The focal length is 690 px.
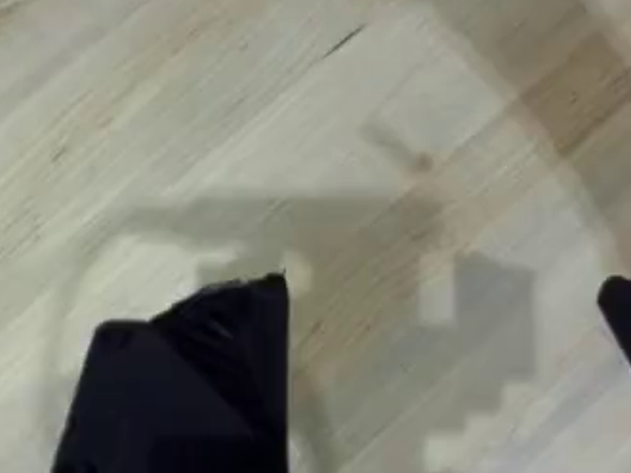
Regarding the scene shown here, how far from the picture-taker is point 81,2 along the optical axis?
398mm

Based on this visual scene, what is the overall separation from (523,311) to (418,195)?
89 mm

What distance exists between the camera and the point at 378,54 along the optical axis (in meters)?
0.407

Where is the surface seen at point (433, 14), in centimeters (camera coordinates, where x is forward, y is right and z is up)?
(41.2, 6.9, 13.0)

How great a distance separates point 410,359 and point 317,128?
14.2cm

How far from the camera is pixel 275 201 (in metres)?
0.396

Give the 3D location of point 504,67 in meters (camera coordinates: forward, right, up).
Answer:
(0.412, 0.110, 0.099)

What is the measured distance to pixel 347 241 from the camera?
0.398m

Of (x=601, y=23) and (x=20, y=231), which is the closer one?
(x=20, y=231)

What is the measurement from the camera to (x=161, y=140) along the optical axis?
0.395 metres

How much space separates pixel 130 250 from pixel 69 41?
12.7 centimetres

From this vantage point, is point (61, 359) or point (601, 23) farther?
point (601, 23)

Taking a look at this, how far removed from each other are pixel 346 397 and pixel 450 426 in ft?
0.201

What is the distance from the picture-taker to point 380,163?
1.320ft

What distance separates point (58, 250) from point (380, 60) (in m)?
0.215

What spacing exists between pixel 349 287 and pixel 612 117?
184 mm

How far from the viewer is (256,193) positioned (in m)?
0.396

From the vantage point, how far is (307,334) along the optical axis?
1.284 feet

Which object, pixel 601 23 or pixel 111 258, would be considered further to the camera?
pixel 601 23

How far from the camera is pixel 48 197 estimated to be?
1.272 ft

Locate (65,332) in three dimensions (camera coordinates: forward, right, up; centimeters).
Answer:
(38.2, -14.0, -5.4)
